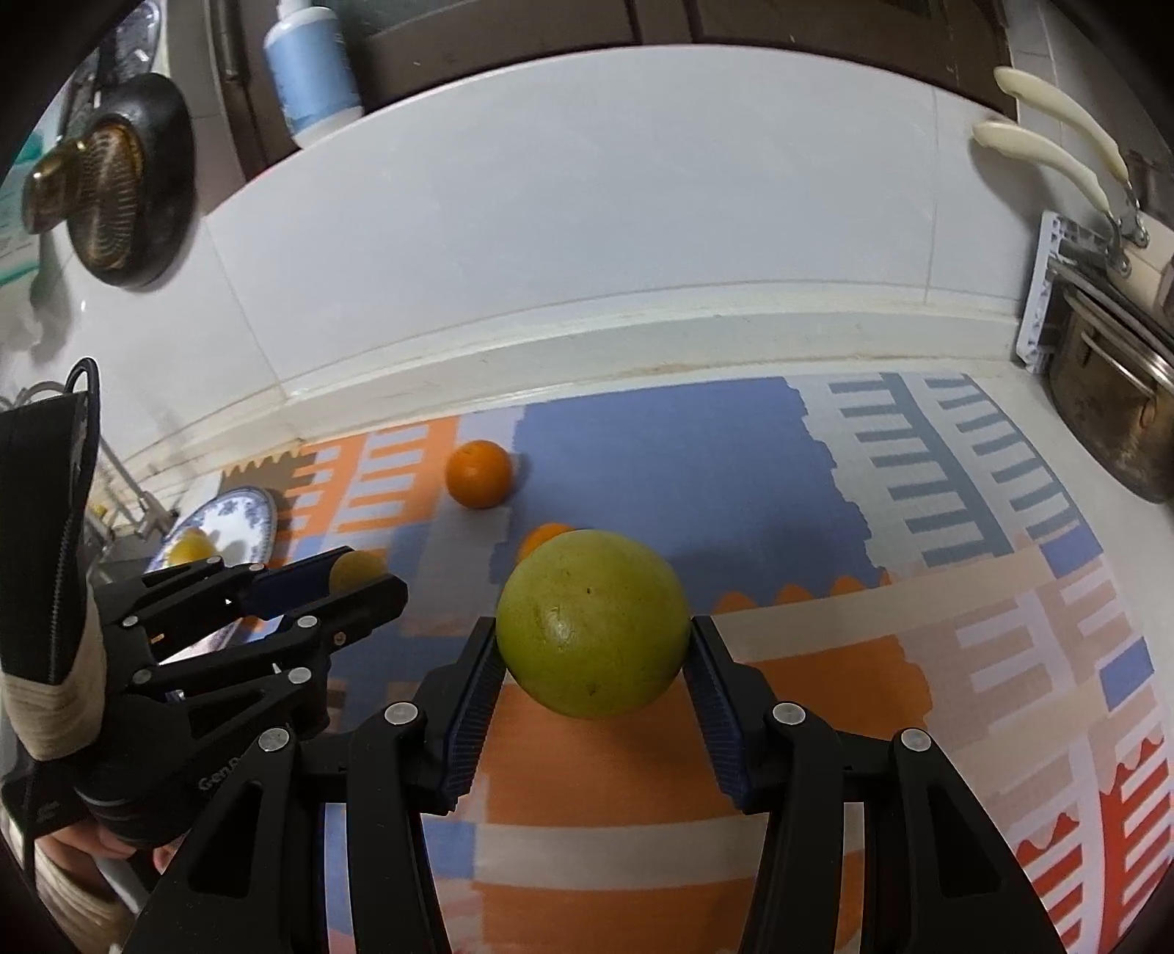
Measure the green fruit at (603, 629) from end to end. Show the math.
Physical size ≈ 4.5 cm
Opposite edges: (503, 586), (682, 664)
Apparent size = sqrt((682 - 503)^2 + (664 - 586)^2) = 195 px
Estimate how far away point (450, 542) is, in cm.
24.5
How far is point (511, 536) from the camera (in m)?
0.241
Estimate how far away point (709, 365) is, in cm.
32.6
